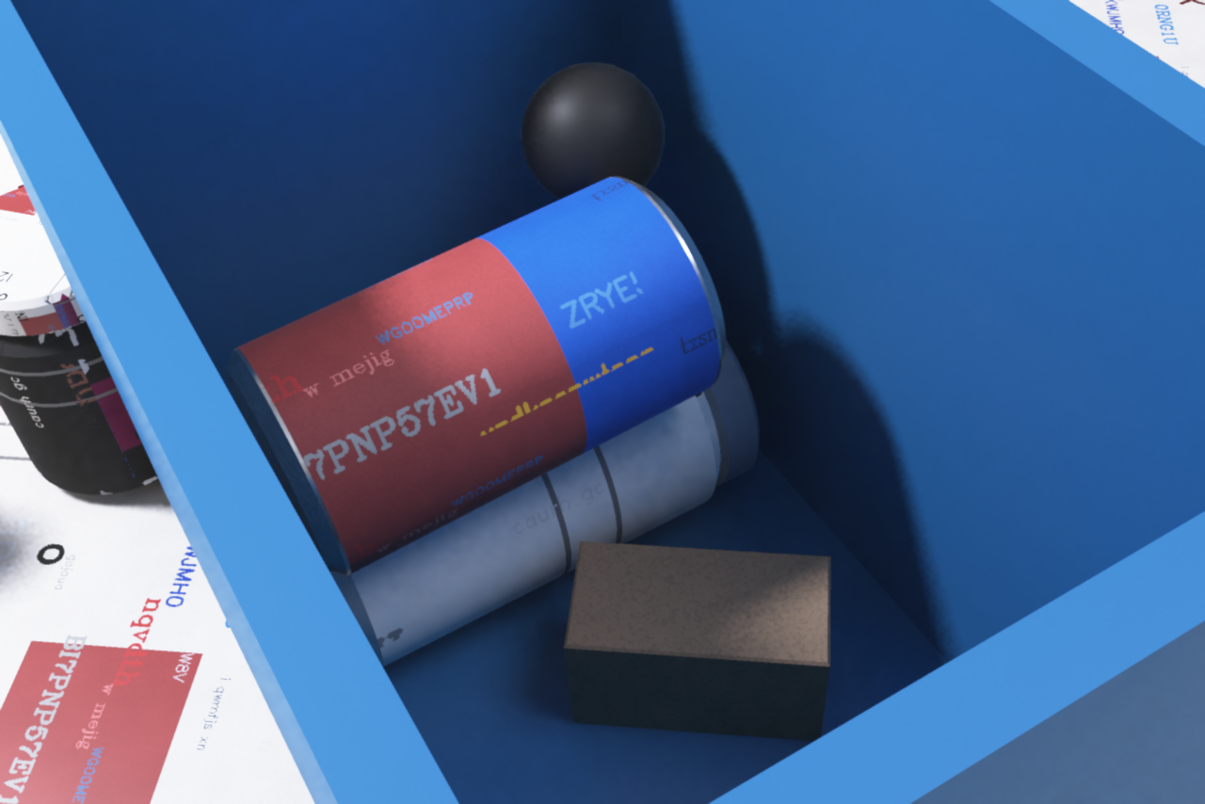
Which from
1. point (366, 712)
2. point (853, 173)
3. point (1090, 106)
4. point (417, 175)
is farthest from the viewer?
point (417, 175)

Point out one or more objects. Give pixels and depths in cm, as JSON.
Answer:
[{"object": "can", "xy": [480, 369], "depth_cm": 34.9}, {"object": "ball", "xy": [591, 129], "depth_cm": 39.7}]

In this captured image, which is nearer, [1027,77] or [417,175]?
[1027,77]

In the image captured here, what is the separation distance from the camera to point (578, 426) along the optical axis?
14.42 inches

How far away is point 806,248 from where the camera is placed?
1.323 feet

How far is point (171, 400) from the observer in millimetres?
226

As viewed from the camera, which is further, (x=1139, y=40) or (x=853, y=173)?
(x=1139, y=40)

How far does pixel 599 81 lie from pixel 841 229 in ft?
0.27

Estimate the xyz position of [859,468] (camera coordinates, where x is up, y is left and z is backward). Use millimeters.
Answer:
(-20, -79, -431)

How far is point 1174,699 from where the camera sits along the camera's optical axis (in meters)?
0.21

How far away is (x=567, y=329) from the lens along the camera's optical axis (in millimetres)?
356

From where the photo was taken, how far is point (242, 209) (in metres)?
0.42

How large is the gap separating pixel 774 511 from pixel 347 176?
0.587 feet

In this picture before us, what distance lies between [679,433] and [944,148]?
13.5cm

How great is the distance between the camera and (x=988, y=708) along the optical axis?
18.2 centimetres

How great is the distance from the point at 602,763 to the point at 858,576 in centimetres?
10.5

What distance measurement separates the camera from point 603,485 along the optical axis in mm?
420

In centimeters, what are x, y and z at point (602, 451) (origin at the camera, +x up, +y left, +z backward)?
(-1.5, 0.0, -41.9)
